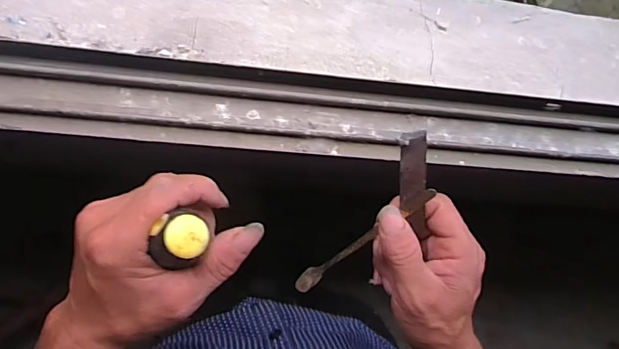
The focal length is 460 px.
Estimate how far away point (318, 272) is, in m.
0.347
